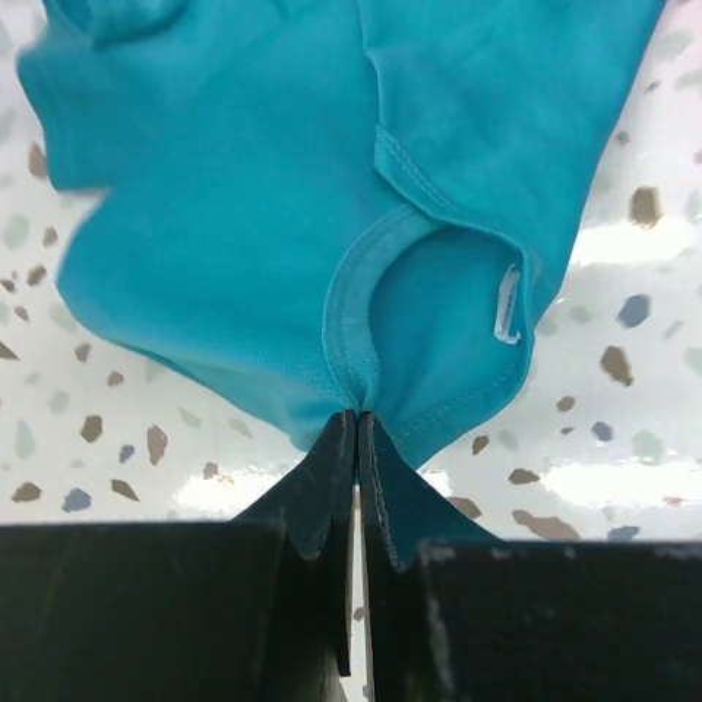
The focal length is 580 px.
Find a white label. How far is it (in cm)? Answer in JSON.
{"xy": [508, 304], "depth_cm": 24.3}
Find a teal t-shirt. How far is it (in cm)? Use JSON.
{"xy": [249, 190], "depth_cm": 26.1}
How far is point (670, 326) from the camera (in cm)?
25.6
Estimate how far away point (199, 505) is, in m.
0.302
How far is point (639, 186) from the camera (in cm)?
25.7
